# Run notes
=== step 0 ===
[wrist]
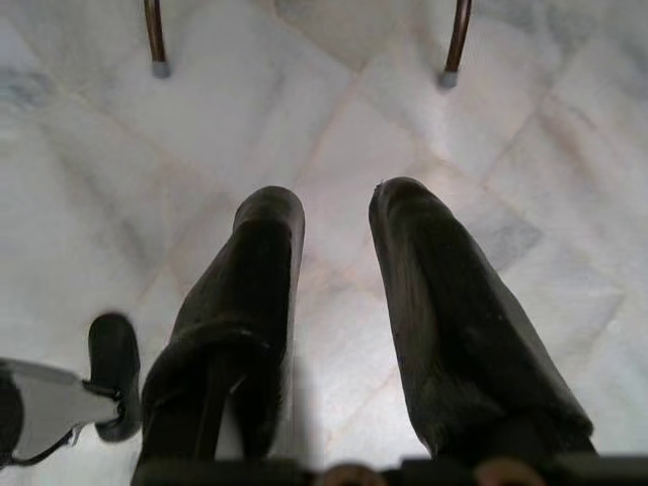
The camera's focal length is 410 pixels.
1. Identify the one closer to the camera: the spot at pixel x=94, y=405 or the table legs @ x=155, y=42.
The spot at pixel x=94, y=405.
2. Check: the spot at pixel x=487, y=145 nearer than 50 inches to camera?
Yes.
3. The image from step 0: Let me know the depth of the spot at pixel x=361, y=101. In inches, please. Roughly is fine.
25 inches.
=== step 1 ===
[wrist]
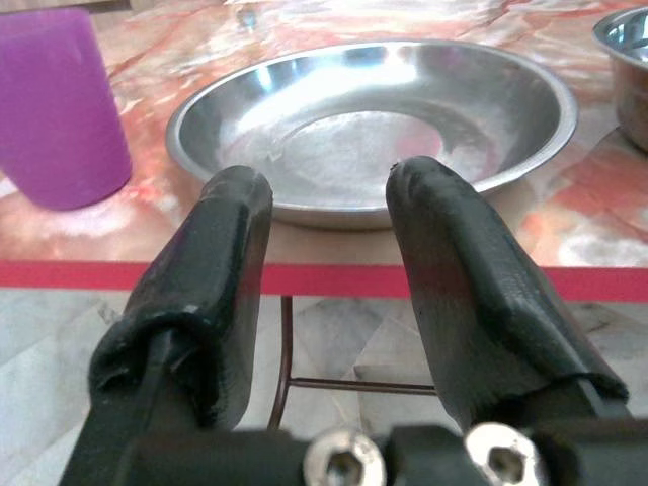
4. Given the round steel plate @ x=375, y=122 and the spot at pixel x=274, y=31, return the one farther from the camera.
The spot at pixel x=274, y=31.
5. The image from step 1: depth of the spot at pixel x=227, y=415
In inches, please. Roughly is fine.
3 inches.
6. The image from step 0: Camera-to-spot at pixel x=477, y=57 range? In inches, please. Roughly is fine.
26 inches.
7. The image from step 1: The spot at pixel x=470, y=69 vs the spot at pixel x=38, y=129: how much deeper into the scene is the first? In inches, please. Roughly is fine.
2 inches.
